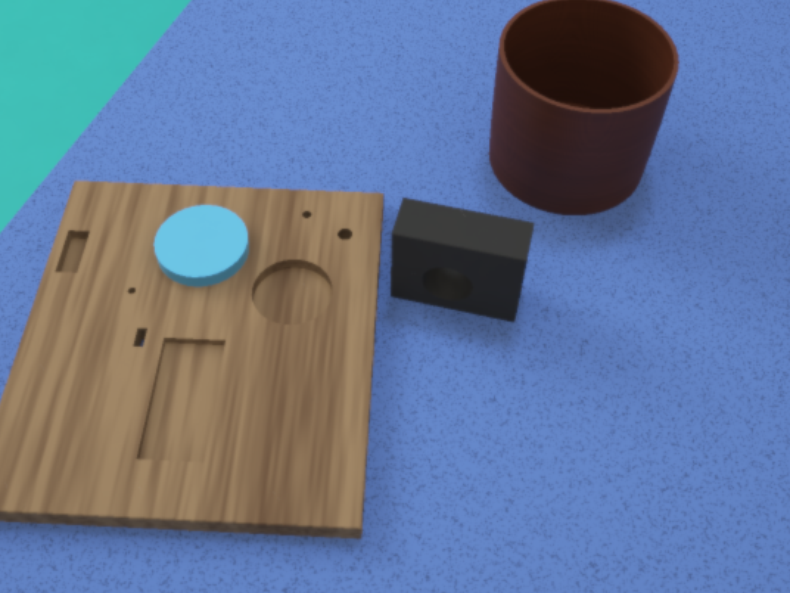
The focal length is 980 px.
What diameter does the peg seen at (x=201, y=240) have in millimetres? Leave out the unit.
51
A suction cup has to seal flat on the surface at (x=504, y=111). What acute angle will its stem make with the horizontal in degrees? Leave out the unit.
1
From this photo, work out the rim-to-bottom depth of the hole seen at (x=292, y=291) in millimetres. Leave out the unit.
8
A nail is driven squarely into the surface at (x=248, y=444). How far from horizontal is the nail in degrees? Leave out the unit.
90
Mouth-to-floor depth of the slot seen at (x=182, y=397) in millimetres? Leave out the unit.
5
